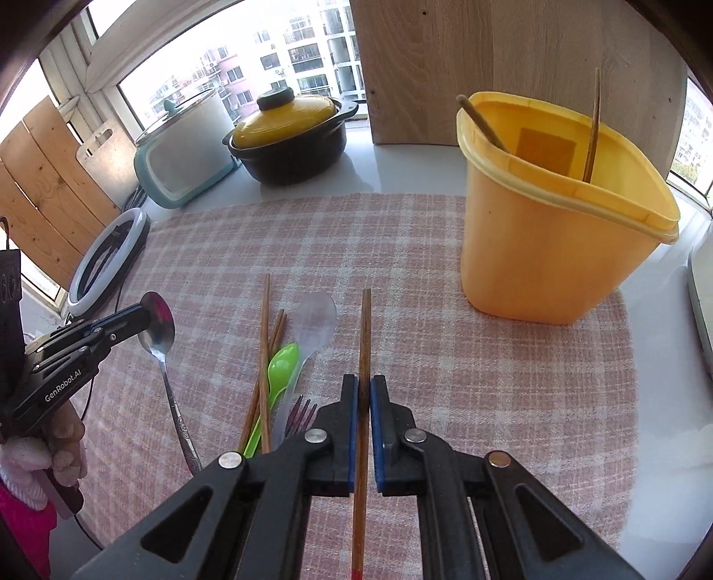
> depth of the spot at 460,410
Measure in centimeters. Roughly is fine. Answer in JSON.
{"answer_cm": 18}
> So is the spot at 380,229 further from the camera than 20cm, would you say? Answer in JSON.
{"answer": true}
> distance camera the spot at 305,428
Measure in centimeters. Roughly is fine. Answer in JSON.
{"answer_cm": 18}
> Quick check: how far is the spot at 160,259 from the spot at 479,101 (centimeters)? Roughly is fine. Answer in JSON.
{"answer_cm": 42}
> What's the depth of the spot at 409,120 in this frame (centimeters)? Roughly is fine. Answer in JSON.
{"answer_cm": 31}
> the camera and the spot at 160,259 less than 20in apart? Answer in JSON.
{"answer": true}
